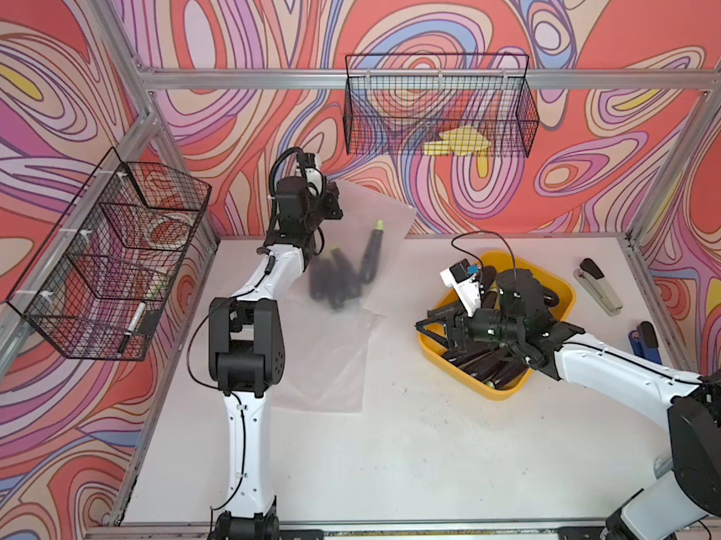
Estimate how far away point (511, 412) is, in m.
0.910
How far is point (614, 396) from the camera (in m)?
0.561
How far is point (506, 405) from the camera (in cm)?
91.7
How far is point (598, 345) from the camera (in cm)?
60.1
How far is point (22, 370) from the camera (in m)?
0.648
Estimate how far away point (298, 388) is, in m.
0.945
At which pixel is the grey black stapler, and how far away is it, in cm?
(587, 276), 110.4 cm
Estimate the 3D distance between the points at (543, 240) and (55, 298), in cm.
109.6
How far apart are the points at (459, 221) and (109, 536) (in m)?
1.018
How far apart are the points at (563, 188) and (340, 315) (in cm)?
66.1
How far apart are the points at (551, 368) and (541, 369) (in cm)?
2.5
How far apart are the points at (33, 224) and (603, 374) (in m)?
0.846
